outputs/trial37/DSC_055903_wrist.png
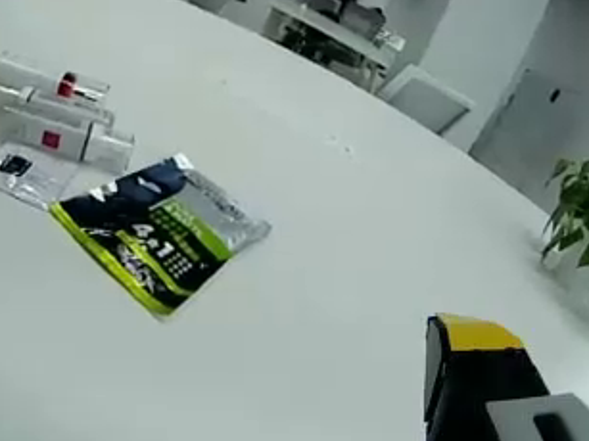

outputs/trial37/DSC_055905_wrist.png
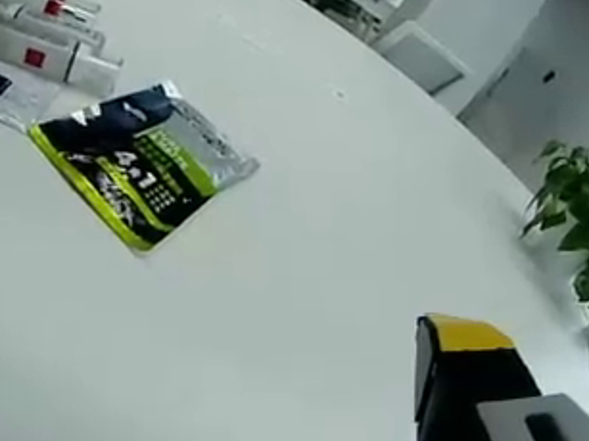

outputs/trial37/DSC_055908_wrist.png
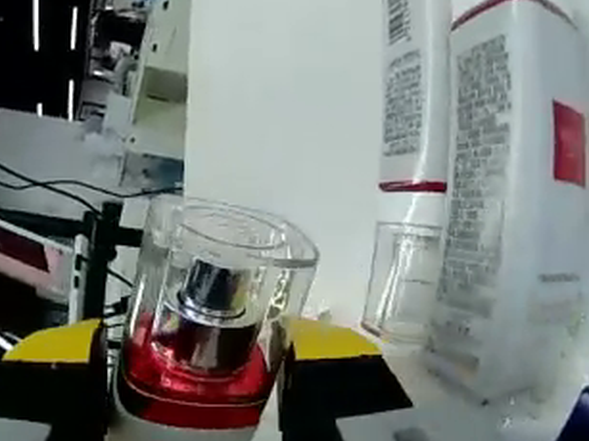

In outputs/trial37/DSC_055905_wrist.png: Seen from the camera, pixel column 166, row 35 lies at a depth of 419 millimetres.
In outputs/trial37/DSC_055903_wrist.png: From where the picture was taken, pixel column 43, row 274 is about 212 millimetres away.
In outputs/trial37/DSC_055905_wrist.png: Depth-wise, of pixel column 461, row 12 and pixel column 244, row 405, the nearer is pixel column 244, row 405.
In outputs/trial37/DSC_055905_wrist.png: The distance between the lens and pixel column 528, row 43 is 3021 millimetres.
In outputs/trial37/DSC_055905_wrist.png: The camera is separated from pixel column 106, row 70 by 273 millimetres.
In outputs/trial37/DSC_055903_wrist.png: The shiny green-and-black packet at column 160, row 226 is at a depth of 296 millimetres.
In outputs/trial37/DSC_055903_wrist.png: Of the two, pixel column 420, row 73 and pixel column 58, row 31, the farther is pixel column 420, row 73.
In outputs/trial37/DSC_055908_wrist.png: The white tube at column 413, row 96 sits 101 millimetres from the camera.
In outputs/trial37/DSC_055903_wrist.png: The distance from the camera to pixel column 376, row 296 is 384 millimetres.
